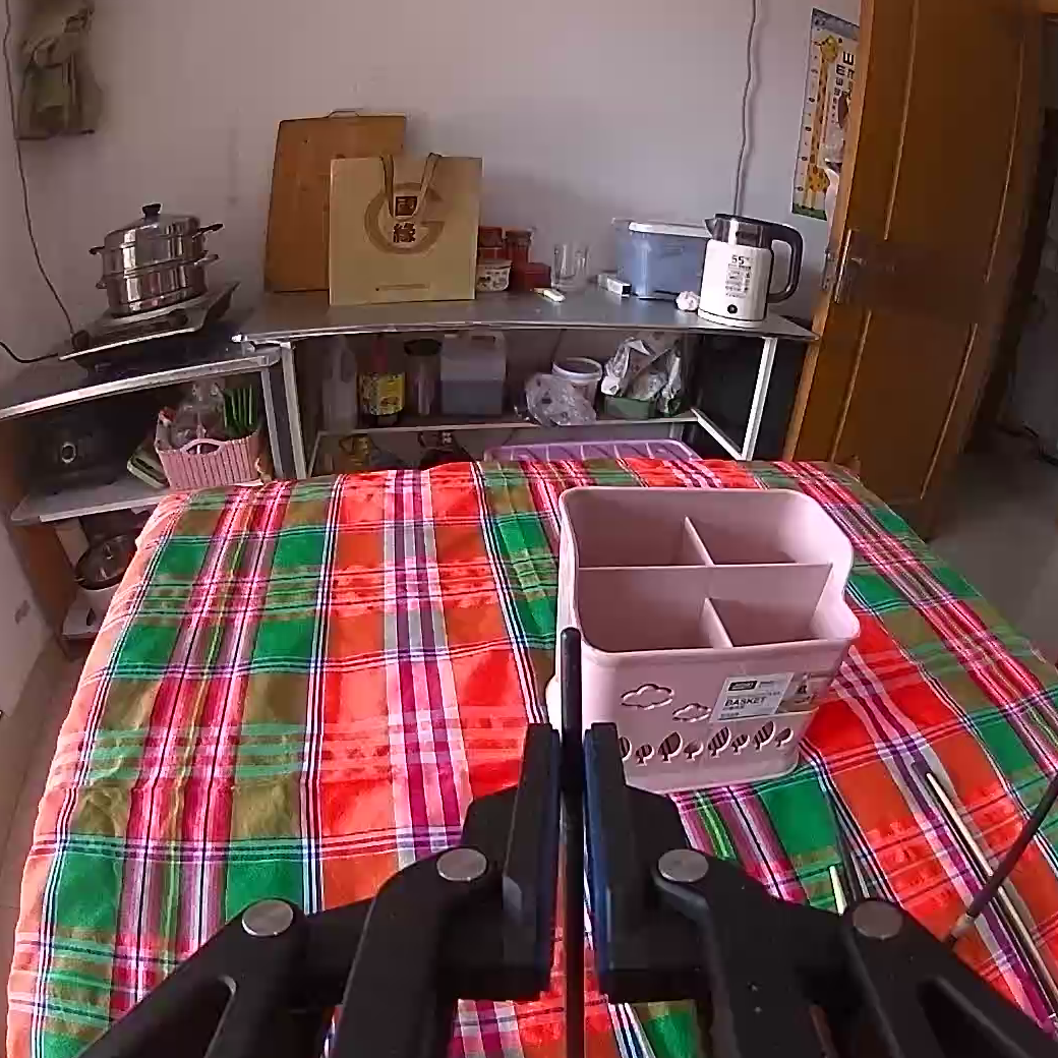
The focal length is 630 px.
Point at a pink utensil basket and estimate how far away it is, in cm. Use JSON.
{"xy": [699, 622], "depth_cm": 32.3}
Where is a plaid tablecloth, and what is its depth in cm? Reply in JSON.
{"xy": [340, 641], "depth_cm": 41.1}
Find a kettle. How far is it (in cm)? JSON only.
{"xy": [746, 270], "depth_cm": 113.9}
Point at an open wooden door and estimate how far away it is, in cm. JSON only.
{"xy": [920, 203], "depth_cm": 114.0}
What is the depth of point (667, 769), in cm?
33.5
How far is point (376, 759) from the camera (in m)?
0.333
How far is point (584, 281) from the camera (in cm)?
141.1
